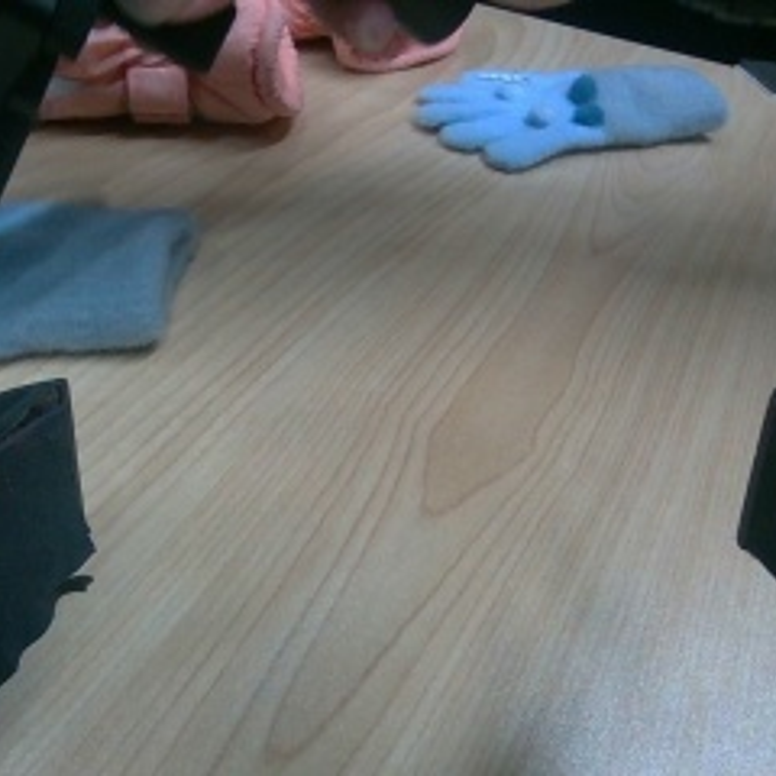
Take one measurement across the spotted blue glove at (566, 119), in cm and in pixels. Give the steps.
Real size ~ 13.6 cm
Opposite edges: (418, 123), (725, 115)
Apparent size = sqrt((725 - 418)**2 + (123 - 115)**2) = 307 px
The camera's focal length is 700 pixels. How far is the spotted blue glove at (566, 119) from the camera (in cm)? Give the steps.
Distance = focal length * real size / apparent size = 700 * 13.6 / 307 = 31.0 cm
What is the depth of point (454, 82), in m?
0.32
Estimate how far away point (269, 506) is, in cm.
15.1
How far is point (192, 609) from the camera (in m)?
0.13
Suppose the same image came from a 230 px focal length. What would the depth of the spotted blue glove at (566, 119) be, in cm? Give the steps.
Distance = focal length * real size / apparent size = 230 * 13.6 / 307 = 10.2 cm
